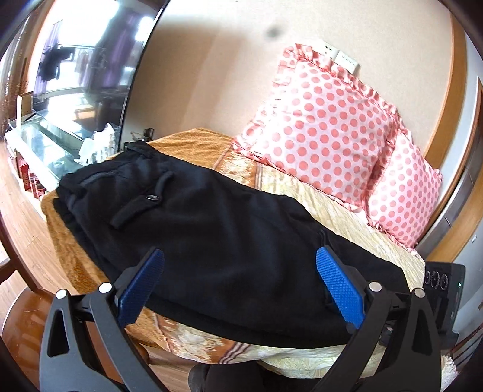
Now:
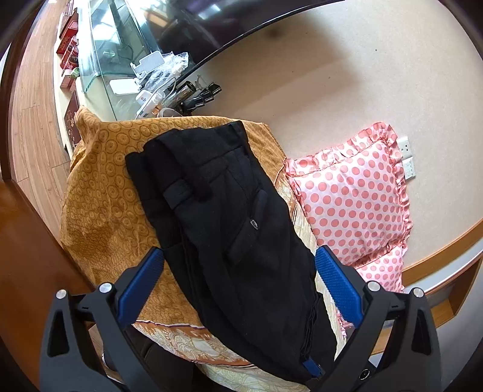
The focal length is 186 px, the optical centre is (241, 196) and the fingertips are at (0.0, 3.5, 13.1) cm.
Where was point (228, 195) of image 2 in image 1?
[106, 187]
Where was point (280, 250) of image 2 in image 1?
[209, 208]
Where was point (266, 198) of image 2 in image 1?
[168, 175]
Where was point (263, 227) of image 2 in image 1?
[170, 197]
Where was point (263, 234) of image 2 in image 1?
[171, 201]
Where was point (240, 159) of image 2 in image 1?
[140, 163]
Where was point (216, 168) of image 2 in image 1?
[96, 177]
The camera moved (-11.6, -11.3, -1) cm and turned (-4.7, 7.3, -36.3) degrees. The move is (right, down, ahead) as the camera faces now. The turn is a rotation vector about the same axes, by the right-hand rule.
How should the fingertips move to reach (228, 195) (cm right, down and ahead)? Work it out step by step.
Match in image 1: (106, 187)
Lens distortion: too large to triangulate
Depth ~ 15.9 cm
Right of the camera = (x - centre x) * depth / focal length = (228 - 241) * 15.9 / 186 = -1.1 cm
Down from the camera = (y - centre y) * depth / focal length = (195 - 196) * 15.9 / 186 = -0.1 cm
From the fingertips = (right, down, depth) - fingertips = (-1.1, -0.1, 15.9) - (0.0, 3.5, 13.1) = (-1.1, -3.6, 2.8) cm
Between the fingers? no
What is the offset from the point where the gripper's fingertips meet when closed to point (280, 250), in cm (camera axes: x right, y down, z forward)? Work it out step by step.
Match in image 1: (209, 208)
Lens distortion: small
With the camera's turn undone = (209, 208) rotated by (4.7, -7.3, 36.3) degrees = (189, 164)
Disparity in x = 189 - 280 = -91 px
Pixels from centre = 189 - 241 = -52 px
Depth = (focal length * move right - pixels from centre * move ahead) / disparity = (186 * (-11.6) - (-52) * (-1)) / (-91) = (-2157.6 - 52) / (-91) = -2209.6 / (-91) = 24.3 cm
Right of the camera ~ 5.3 cm
Down from the camera ~ 7.4 cm
From the fingertips = (right, down, depth) - fingertips = (5.3, 7.4, 24.3) - (0.0, 3.5, 13.1) = (5.3, 3.9, 11.2) cm
Between the fingers? no
